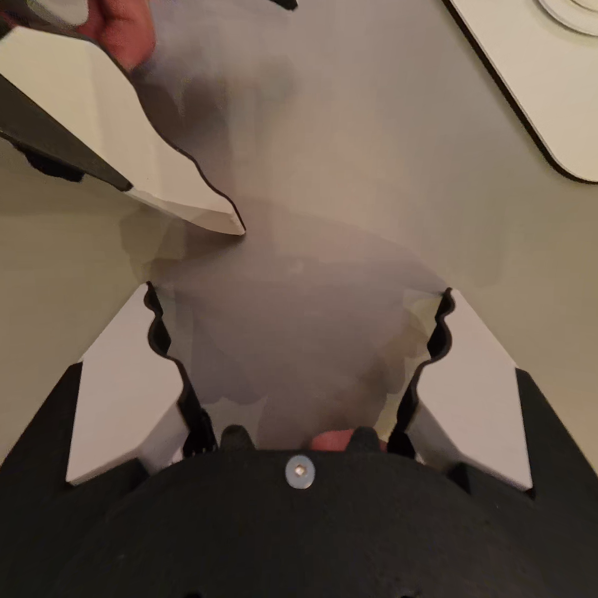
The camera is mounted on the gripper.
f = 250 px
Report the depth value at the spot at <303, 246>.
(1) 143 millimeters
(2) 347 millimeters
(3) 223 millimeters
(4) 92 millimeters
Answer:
(1) 143 millimeters
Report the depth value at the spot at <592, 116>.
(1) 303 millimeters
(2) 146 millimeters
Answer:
(2) 146 millimeters
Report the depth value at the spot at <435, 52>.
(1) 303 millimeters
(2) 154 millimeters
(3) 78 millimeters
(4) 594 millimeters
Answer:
(2) 154 millimeters
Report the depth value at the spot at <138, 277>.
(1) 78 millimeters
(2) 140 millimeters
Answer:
(2) 140 millimeters
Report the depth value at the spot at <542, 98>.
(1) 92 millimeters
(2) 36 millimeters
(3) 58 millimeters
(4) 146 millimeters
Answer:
(4) 146 millimeters
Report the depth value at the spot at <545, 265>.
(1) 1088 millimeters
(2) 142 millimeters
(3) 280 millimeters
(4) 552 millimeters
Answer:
(2) 142 millimeters
